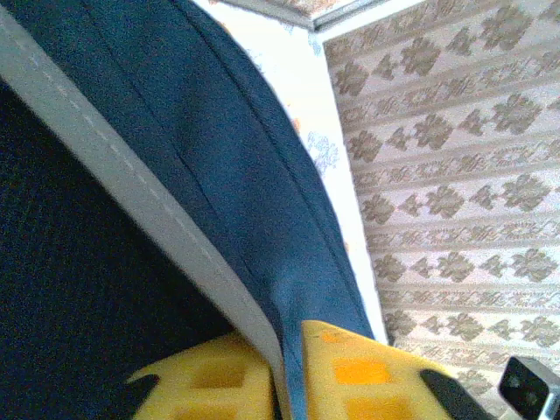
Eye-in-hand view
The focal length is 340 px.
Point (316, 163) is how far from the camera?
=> In camera coordinates, point (316, 163) has a depth of 57.3 centimeters.
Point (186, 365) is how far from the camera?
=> In camera coordinates, point (186, 365) has a depth of 7.2 centimeters.
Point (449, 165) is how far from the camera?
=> In camera coordinates, point (449, 165) has a depth of 65.6 centimeters.
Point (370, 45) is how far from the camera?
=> In camera coordinates, point (370, 45) has a depth of 66.8 centimeters.
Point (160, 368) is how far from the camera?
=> In camera coordinates, point (160, 368) has a depth of 7.1 centimeters.
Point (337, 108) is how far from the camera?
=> In camera coordinates, point (337, 108) has a depth of 73.8 centimeters.
